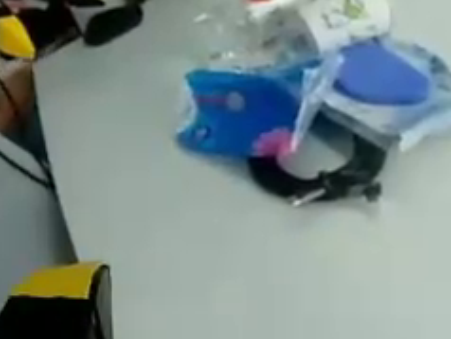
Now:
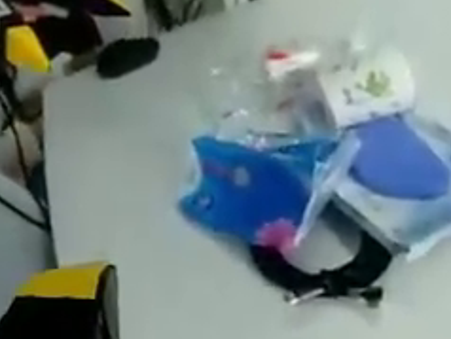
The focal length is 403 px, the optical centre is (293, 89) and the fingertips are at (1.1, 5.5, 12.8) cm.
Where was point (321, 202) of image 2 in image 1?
[311, 112]
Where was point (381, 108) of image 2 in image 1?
[359, 32]
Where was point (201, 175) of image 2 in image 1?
[196, 108]
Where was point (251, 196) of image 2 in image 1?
[245, 116]
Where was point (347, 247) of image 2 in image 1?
[340, 153]
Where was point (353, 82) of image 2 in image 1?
[330, 7]
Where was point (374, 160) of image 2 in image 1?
[357, 75]
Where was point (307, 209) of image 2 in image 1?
[299, 116]
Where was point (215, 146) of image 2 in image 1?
[208, 77]
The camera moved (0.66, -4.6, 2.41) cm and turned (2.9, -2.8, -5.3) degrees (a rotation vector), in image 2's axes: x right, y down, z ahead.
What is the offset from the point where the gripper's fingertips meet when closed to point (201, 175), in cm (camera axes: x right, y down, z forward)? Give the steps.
Match in image 1: (196, 108)
Lens distortion: small
Without the rotation = (196, 108) rotated by (-2.9, 2.8, 5.3) degrees = (214, 120)
Parallax in y = 120 - 175 = -55 px
Pixels from centre = 120 - 89 = 31 px
Depth = (focal length * move down - pixels from centre * move ahead) / parallax = (403 * (-4.6) - 31 * 2.41) / (-55) = (-1853.8 - 74.71) / (-55) = -1928.51 / (-55) = 35.1 cm
Right of the camera: about -8.2 cm
Down from the camera: about 7.7 cm
Offset = (right, down, depth) - fingertips = (-8.2, 7.7, 35.1) - (1.1, 5.5, 12.8) = (-9.3, 2.2, 22.3) cm
Between the fingers? no
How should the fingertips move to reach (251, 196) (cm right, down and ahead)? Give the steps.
Match in image 1: (245, 116)
Lens distortion: small
Without the rotation = (245, 116) rotated by (-2.9, 2.8, 5.3) degrees = (261, 133)
Parallax in y = 133 - 196 = -63 px
Pixels from centre = 133 - 89 = 44 px
Depth = (focal length * move down - pixels from centre * move ahead) / parallax = (403 * (-4.6) - 44 * 2.41) / (-63) = (-1853.8 - 106.04) / (-63) = -1959.84 / (-63) = 31.1 cm
Right of the camera: about -3.4 cm
Down from the camera: about 8.5 cm
Offset = (right, down, depth) - fingertips = (-3.4, 8.5, 31.1) - (1.1, 5.5, 12.8) = (-4.5, 3.0, 18.3) cm
Between the fingers? no
